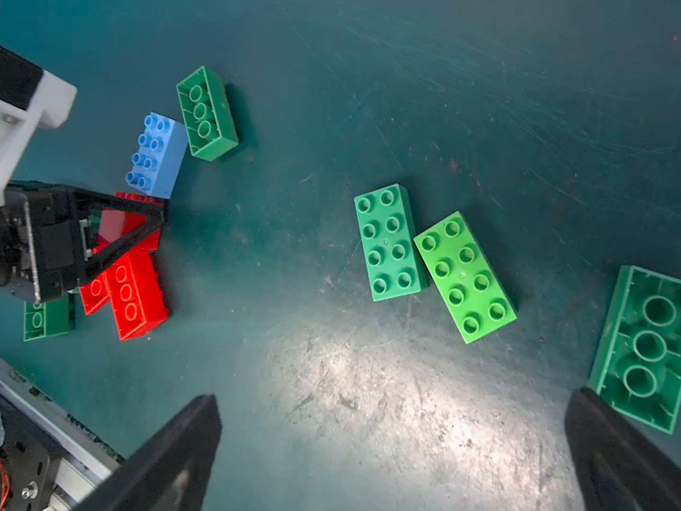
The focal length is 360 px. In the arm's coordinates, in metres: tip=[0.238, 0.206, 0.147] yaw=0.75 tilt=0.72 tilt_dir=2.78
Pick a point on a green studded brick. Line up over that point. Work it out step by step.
Green studded brick: pixel (396, 274)
Spot straight below the gripper: (455, 333)
Error right in the image ≈ -0.031 m
Error up in the image ≈ 0.034 m
Image right, in the arm's axes = (cos(yaw), sin(yaw)) = (cos(0.75), sin(0.75)) = (0.732, 0.682)
Image up, in the arm's axes = (-sin(yaw), cos(yaw)) = (-0.682, 0.732)
Move = error right · image right + error up · image up = -0.031 · (0.732, 0.682) + 0.034 · (-0.682, 0.732) = (-0.046, 0.004) m
Target = tip + move = (0.238, 0.206) + (-0.046, 0.004) = (0.192, 0.210) m
Length of the move = √((-0.046)² + 0.004²) = 0.046 m
Lined up before the move (within 0.02 m)? 0.046 ≥ 0.02, so no
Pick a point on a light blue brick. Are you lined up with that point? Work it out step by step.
Light blue brick: pixel (162, 141)
Spot straight below the gripper: (455, 333)
Error right in the image ≈ -0.235 m
Error up in the image ≈ 0.140 m
Image right, in the arm's axes = (cos(yaw), sin(yaw)) = (cos(0.75), sin(0.75)) = (0.732, 0.682)
Image up, in the arm's axes = (-sin(yaw), cos(yaw)) = (-0.682, 0.732)
Move = error right · image right + error up · image up = -0.235 · (0.732, 0.682) + 0.140 · (-0.682, 0.732) = (-0.267, -0.058) m
Target = tip + move = (0.238, 0.206) + (-0.267, -0.058) = (-0.029, 0.148) m
Length of the move = √((-0.267)² + (-0.058)²) = 0.273 m
Lined up (within 0.02 m)? 0.273 ≥ 0.02, so no
